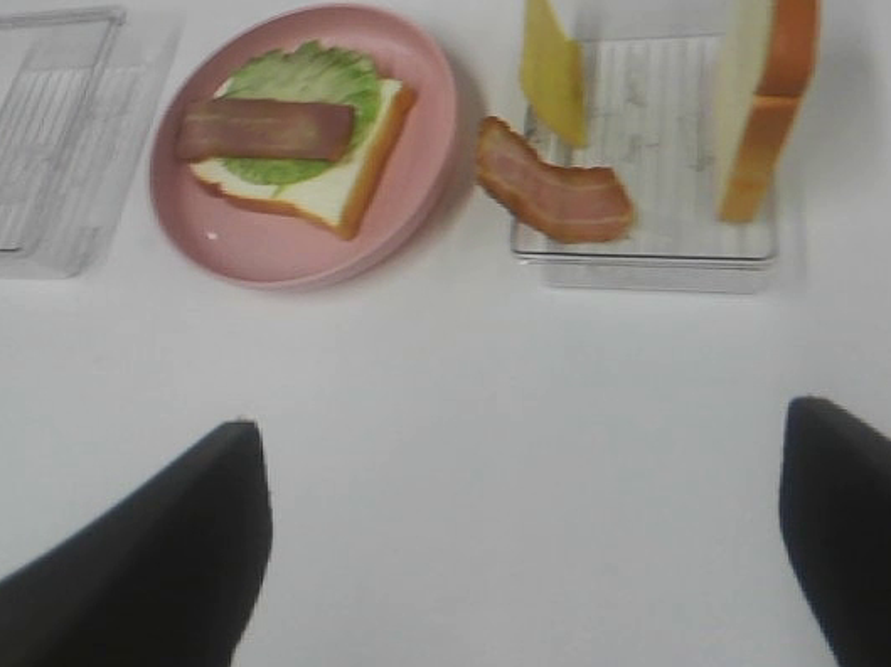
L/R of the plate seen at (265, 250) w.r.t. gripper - Left.
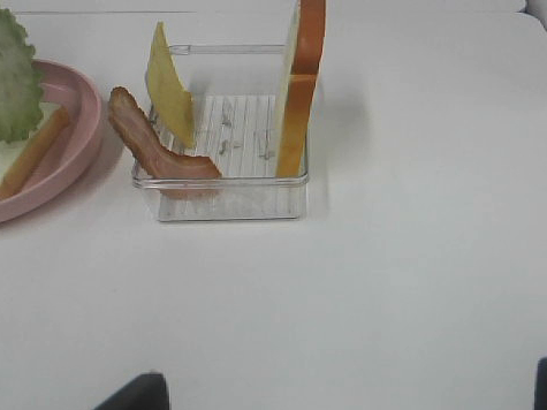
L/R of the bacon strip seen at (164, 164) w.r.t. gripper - Left.
